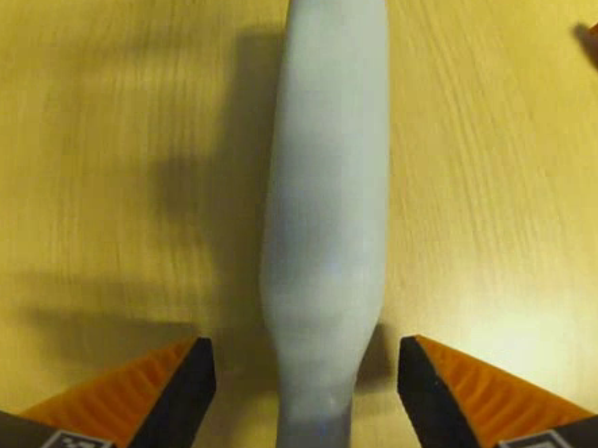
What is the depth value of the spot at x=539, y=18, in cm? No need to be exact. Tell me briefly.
Looking through the camera, the spot at x=539, y=18 is about 18 cm away.
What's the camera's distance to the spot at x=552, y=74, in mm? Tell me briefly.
The spot at x=552, y=74 has a depth from the camera of 175 mm.
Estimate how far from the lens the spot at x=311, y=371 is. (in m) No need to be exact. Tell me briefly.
The z-distance from the camera to the spot at x=311, y=371 is 0.12 m.
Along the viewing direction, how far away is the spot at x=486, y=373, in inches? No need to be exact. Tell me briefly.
The spot at x=486, y=373 sits 5 in from the camera.
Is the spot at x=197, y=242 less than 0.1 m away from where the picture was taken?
no
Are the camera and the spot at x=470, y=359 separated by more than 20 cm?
no
